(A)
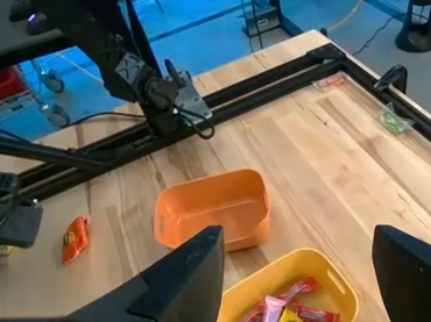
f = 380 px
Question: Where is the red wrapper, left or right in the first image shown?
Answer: Right

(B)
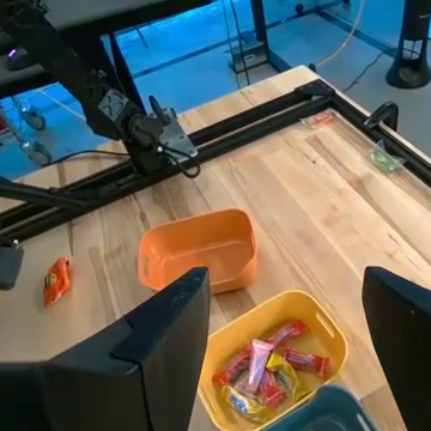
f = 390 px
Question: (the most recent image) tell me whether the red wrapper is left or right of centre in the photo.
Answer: Right

